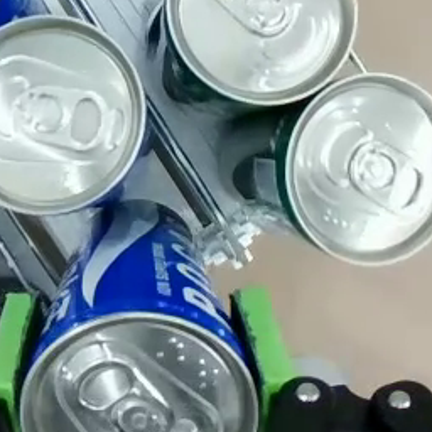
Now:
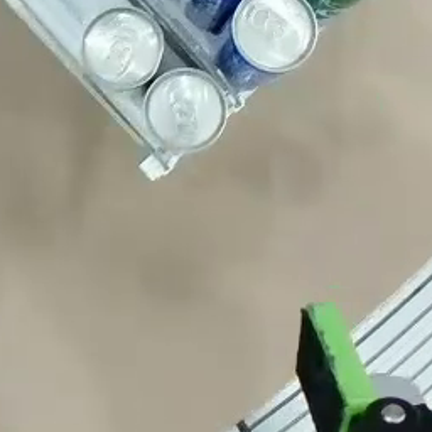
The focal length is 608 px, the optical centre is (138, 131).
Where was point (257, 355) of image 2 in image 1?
out of view
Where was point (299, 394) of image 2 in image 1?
out of view
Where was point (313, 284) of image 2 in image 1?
out of view
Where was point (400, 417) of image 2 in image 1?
on the gripper
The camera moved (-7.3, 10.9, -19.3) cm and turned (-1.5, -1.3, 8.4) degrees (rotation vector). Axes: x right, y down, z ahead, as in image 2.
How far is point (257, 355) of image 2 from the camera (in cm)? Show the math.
In image 1: out of view, so can't triangulate
Depth ≈ 49.8 cm
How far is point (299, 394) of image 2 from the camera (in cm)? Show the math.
In image 1: out of view, so can't triangulate
Depth ≈ 62.5 cm
